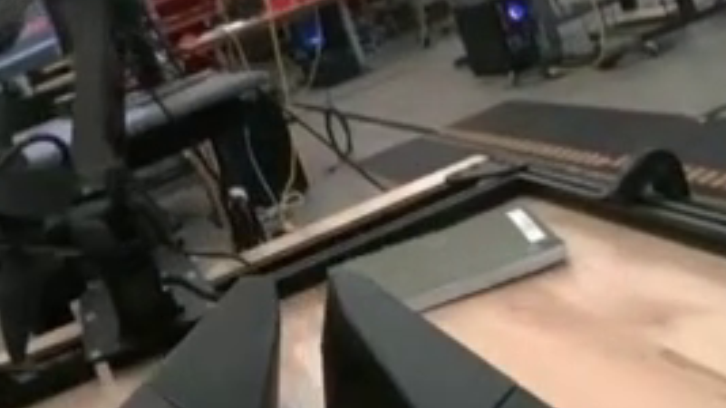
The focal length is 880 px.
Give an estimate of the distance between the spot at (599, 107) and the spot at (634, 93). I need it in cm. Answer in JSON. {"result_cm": 17.1}
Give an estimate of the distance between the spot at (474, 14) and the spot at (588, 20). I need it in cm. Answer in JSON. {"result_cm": 64.9}
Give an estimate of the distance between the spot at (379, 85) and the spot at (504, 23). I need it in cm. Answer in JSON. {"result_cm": 78.1}
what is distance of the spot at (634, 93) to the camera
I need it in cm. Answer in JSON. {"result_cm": 423.8}
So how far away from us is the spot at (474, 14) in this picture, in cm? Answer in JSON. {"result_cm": 509.6}
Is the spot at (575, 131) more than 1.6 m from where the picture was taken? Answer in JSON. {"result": true}
